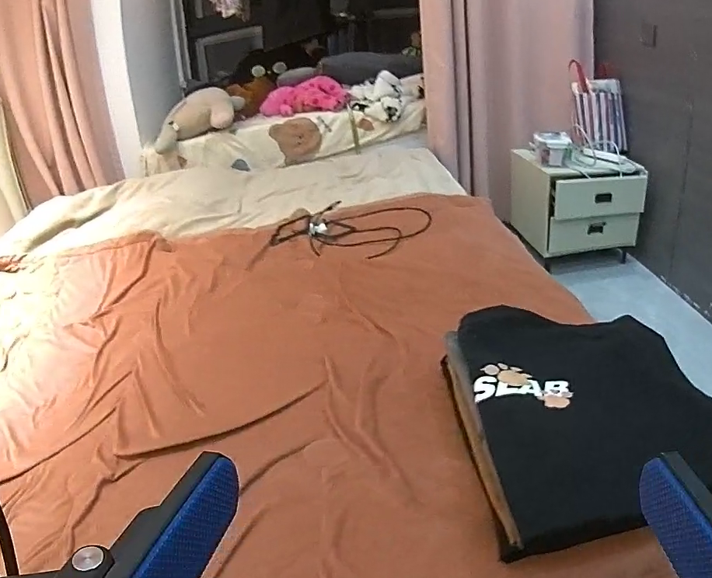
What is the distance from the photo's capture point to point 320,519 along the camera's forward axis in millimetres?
490

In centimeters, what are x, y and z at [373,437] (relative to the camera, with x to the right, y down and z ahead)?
(1.8, 17.9, 58.7)

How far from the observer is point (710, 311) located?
1.266m

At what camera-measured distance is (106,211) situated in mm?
1316

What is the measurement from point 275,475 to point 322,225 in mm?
617

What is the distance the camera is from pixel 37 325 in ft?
3.049

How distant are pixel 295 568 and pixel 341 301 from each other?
48.9 centimetres

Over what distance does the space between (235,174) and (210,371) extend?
812 mm

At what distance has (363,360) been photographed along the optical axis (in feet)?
2.351

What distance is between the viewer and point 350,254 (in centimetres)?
97.4

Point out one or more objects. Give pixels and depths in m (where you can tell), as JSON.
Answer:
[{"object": "orange bedspread", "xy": [260, 384], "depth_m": 0.696}, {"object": "pale nightstand", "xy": [590, 210]}]

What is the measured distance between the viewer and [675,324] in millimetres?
1308

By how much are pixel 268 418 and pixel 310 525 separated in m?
0.190

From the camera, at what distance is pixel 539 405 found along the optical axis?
0.482m

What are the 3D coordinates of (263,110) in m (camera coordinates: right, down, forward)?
(-0.344, -0.630, 1.686)

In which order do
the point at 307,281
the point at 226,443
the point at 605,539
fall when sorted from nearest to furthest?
the point at 605,539 → the point at 226,443 → the point at 307,281

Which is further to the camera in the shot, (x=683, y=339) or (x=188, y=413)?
(x=683, y=339)

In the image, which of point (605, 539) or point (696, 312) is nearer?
point (605, 539)
